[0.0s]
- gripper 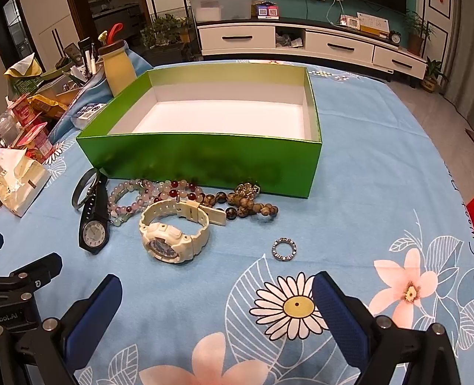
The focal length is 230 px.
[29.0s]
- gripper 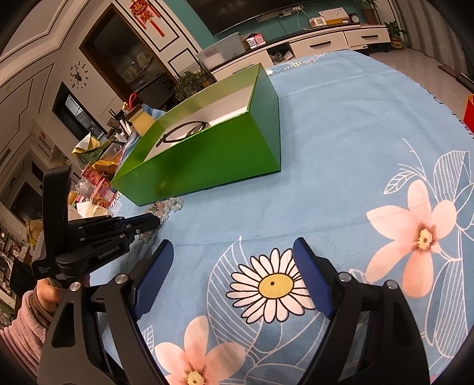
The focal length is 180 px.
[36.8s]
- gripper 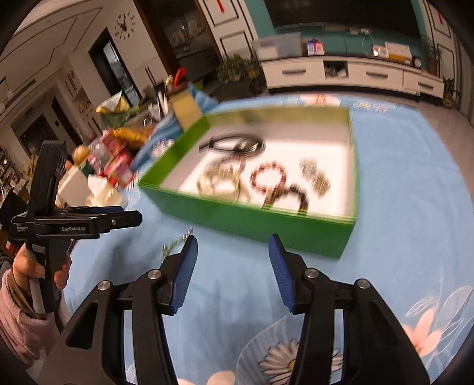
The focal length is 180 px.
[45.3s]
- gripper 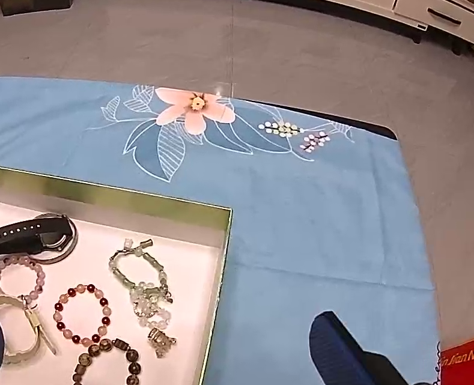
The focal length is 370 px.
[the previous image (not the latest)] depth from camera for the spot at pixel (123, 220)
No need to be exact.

The depth is 17 centimetres.

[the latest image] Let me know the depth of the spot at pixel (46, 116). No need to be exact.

Depth: 44 centimetres.

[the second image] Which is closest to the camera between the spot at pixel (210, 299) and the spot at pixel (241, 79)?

Closer: the spot at pixel (210, 299)

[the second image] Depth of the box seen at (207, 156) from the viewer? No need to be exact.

18 centimetres from the camera.

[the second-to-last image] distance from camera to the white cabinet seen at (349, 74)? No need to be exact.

Depth: 115 centimetres.

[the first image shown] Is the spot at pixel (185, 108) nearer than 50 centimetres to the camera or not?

yes

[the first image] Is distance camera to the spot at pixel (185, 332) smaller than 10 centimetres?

no

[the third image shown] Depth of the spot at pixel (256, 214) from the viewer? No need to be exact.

Depth: 15 centimetres.

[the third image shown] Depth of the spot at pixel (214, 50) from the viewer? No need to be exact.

The camera is 297 centimetres from the spot at pixel (214, 50).

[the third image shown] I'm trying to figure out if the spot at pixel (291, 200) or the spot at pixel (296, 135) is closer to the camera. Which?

The spot at pixel (291, 200) is in front.

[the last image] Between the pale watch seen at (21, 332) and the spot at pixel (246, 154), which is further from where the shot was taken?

It's the spot at pixel (246, 154).

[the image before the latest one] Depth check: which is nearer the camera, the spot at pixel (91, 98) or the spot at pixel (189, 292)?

Going with the spot at pixel (189, 292).

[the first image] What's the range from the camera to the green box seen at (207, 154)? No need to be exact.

That's 21 centimetres.

